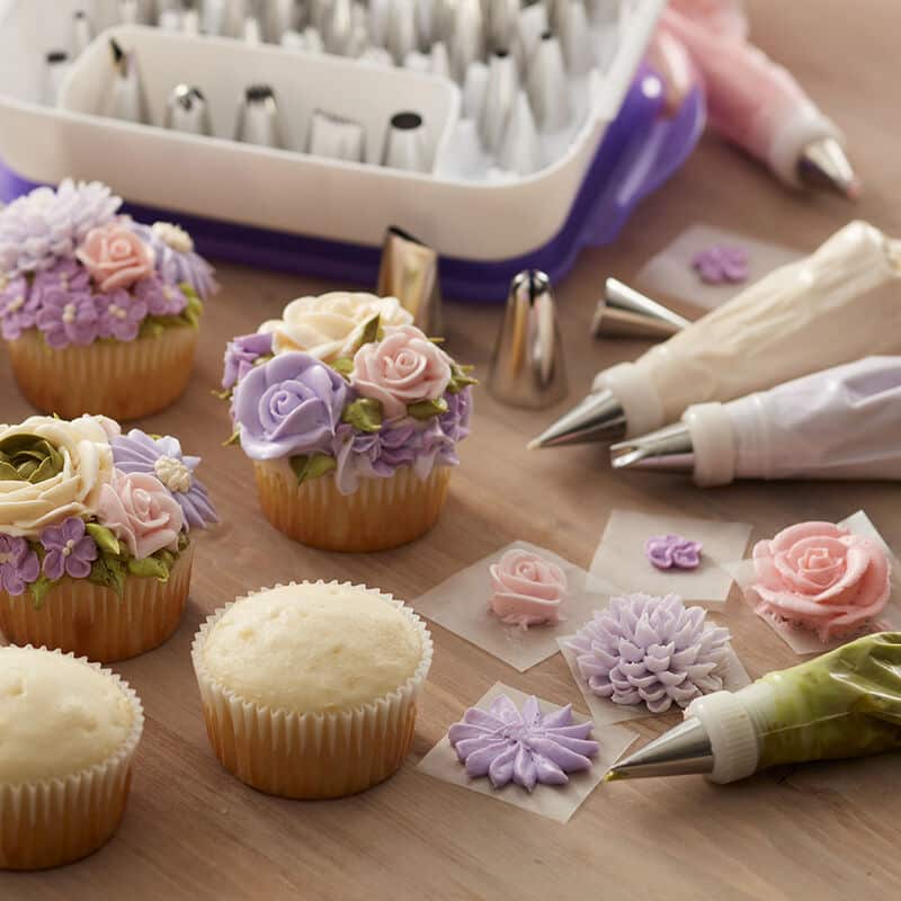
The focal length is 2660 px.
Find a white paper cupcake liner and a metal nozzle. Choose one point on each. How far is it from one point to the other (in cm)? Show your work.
White paper cupcake liner: at (311, 734), depth ~ 72.7 cm
Metal nozzle: at (633, 314), depth ~ 93.8 cm
Offset across the image ~ 16.2 cm
Depth offset = 93.8 - 72.7 = 21.1 cm
Total distance = sqrt(offset across the image**2 + depth offset**2) = sqrt(16.2**2 + 21.1**2) = 26.6 cm
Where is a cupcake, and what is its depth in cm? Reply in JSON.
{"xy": [347, 421], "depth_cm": 80.3}
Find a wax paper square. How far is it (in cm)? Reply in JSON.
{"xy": [541, 793], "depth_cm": 74.1}
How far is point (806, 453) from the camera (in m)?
0.858
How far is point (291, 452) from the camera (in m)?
0.804
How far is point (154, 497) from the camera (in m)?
0.771
